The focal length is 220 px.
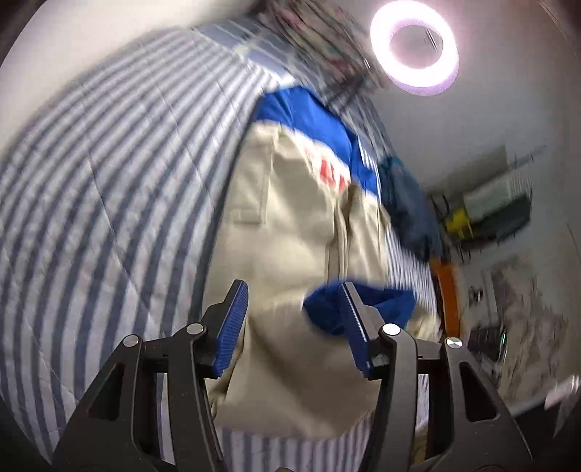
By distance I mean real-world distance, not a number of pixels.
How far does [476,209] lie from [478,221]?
1.096 ft

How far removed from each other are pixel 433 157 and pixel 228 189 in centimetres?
226.4

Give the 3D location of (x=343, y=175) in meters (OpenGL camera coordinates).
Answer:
(0.106, 0.112, -0.432)

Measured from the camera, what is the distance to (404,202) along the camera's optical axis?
0.52 m

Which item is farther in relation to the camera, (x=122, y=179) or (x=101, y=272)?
(x=122, y=179)

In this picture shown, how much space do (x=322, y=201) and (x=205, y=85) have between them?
26.8 centimetres

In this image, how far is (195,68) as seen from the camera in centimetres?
28.4

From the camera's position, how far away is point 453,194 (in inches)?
84.47

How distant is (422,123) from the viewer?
1.51 meters

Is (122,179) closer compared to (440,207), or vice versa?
(122,179)

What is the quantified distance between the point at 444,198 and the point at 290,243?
222.3 cm

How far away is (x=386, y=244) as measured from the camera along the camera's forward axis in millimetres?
472

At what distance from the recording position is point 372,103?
1.41 metres

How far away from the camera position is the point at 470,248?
213.0cm

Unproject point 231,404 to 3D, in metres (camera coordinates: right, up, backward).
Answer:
(-0.050, -0.146, -0.142)

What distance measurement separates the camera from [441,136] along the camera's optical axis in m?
1.57

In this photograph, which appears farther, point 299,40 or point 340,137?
point 299,40

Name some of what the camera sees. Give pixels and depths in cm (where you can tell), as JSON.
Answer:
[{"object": "dark blue garment", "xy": [406, 203], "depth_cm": 52.3}, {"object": "striped bedspread", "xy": [91, 189]}, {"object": "ring light", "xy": [413, 47]}]
